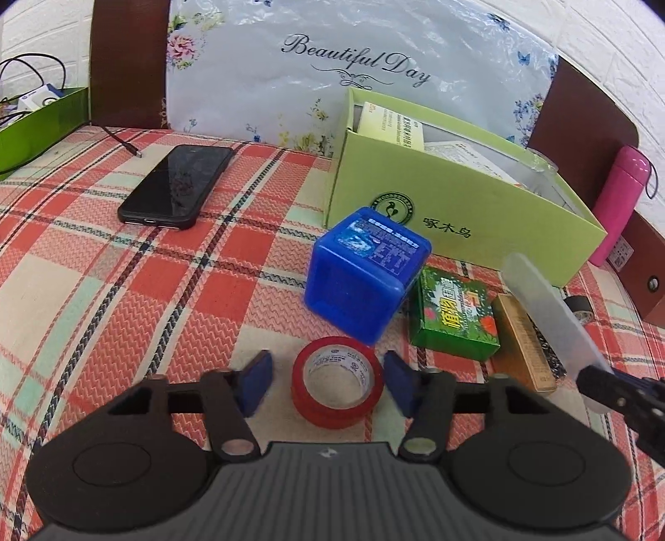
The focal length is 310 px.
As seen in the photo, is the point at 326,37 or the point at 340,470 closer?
the point at 340,470

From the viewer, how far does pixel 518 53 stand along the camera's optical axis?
237 millimetres

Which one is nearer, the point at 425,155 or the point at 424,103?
the point at 425,155

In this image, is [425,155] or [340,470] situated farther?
[425,155]

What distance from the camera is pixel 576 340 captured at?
143mm

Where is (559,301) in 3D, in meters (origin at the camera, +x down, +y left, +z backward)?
(0.013, -0.152, -0.162)

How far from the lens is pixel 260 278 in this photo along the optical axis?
0.663ft

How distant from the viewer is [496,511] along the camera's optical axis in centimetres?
3.7

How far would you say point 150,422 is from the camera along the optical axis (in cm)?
6.2

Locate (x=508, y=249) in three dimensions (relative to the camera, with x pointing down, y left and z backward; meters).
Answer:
(-0.029, -0.162, -0.244)

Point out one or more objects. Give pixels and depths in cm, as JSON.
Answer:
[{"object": "plaid table", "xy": [124, 291], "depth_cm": 17.0}, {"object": "green packet", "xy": [455, 320], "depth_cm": 18.6}, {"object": "phone", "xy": [176, 185], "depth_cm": 24.3}, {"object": "red tape roll", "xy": [336, 387], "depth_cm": 16.1}, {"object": "tan carton", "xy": [525, 341], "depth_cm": 17.4}, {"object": "blue cube", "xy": [365, 274], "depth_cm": 15.2}]

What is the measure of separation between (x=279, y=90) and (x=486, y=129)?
25.8 centimetres

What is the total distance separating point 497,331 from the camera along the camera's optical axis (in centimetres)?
19.5

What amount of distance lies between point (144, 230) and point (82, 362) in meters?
0.116

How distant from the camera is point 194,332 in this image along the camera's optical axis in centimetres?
16.5

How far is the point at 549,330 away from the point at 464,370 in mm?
66

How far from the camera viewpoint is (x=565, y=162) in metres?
0.317

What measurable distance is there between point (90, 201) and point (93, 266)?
3.60 inches
